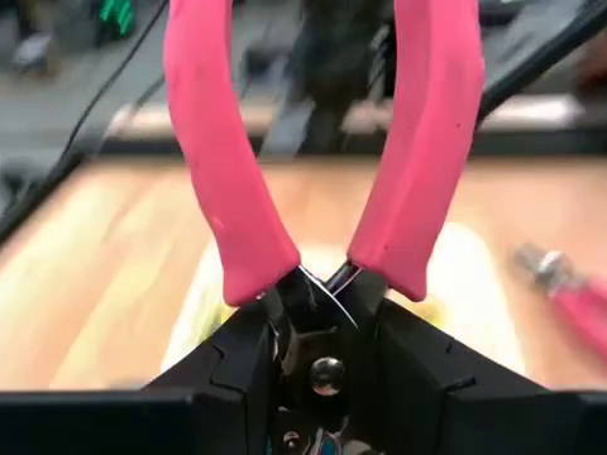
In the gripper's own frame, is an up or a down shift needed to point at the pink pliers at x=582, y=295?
down

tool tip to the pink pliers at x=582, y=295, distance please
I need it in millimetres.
330

